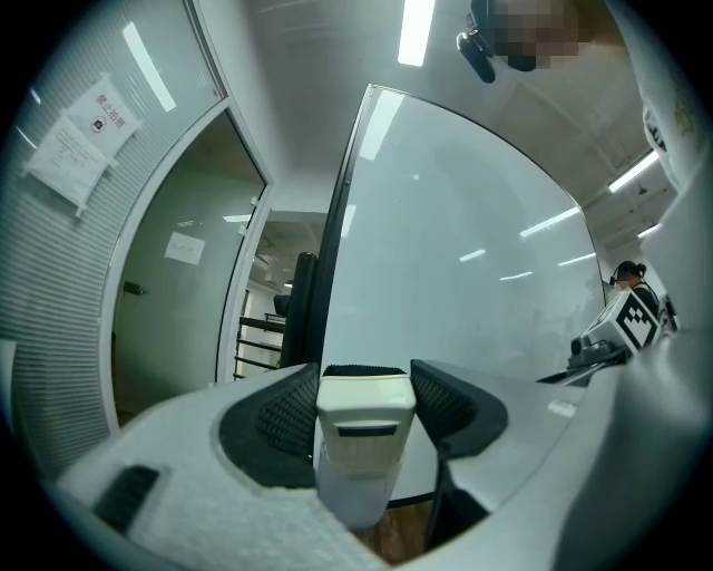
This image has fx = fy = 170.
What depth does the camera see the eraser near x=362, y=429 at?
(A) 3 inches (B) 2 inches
A
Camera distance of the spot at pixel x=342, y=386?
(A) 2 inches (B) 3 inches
B
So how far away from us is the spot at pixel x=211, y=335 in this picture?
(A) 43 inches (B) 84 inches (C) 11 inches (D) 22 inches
A
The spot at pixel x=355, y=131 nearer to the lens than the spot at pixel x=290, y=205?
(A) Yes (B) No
A
